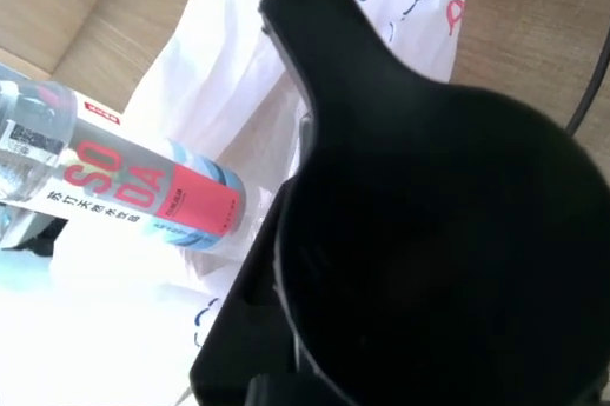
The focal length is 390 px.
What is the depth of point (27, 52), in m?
0.547
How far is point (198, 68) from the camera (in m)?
0.297
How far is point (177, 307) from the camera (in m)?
0.190
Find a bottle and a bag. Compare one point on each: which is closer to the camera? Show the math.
Bottle: at (48, 157), depth ≈ 15.6 cm
Bag: at (216, 101), depth ≈ 30.3 cm
Comparison: 15.6 < 30.3
Closer: bottle
